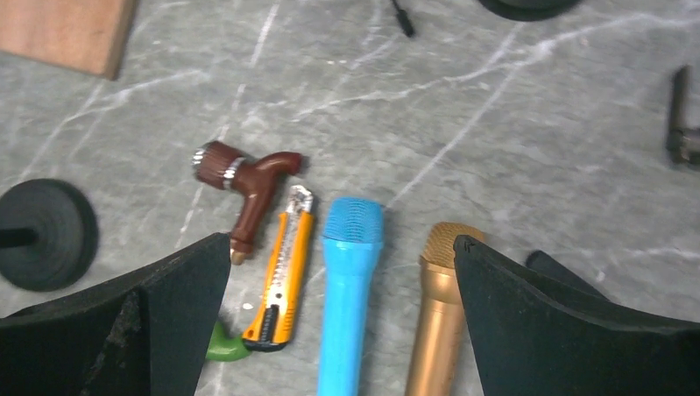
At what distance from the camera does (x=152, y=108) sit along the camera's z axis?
360 millimetres

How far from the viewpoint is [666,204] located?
0.284m

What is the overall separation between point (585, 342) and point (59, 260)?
430mm

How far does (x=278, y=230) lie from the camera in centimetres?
33.4

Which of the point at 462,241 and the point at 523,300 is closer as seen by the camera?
the point at 523,300

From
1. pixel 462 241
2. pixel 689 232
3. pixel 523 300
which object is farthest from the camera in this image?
pixel 689 232

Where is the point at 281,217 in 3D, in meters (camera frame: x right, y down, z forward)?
(-0.057, 0.016, 0.321)

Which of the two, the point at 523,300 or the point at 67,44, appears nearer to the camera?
the point at 523,300

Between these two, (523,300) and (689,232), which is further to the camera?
(689,232)

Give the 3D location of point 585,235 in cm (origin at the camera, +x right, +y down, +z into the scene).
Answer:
(18.5, 2.9, 29.4)

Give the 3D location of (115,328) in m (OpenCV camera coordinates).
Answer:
(-0.049, 0.028, 0.080)

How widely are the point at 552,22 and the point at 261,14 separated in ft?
0.818

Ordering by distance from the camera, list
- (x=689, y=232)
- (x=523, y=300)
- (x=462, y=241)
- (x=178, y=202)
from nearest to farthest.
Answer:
(x=523, y=300)
(x=462, y=241)
(x=689, y=232)
(x=178, y=202)

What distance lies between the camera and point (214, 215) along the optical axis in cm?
34.6

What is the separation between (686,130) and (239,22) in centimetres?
37.2

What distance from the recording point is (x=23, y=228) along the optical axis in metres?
0.360

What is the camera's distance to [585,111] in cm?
29.6

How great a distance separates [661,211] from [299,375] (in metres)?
0.319

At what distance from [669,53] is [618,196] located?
118 mm

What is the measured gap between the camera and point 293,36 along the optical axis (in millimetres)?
338

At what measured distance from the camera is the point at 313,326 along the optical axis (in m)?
0.328

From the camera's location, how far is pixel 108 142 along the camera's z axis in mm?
367

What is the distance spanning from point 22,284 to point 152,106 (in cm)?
21.0
